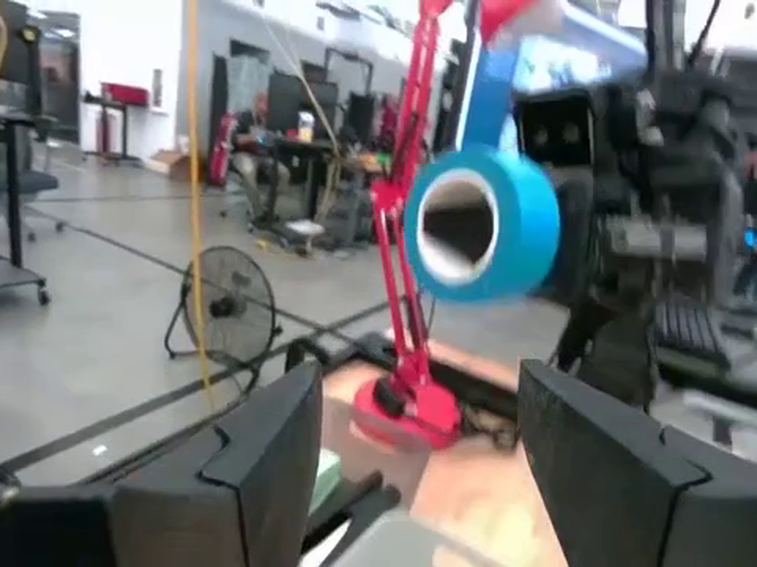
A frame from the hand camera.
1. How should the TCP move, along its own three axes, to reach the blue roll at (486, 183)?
That's 3.3 centimeters right, 2.7 centimeters up and 9.8 centimeters forward.
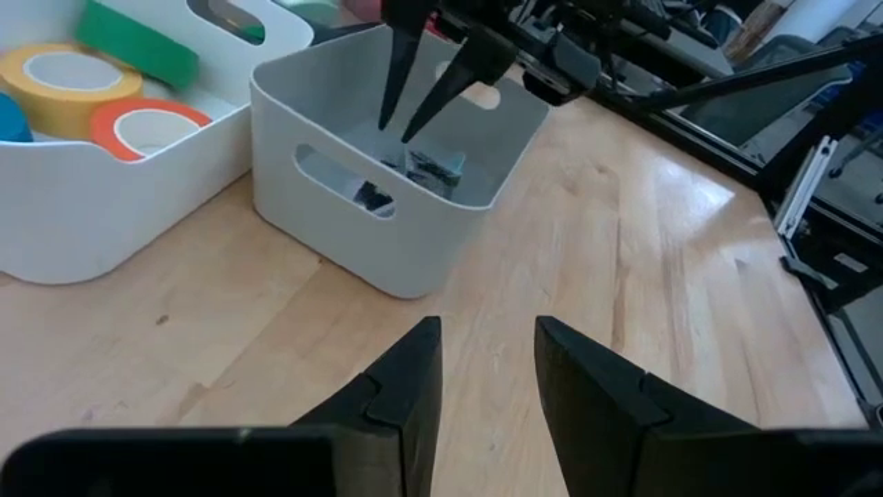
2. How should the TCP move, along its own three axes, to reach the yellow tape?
That's 21.5 centimeters left, 6.0 centimeters up and 15.6 centimeters forward.
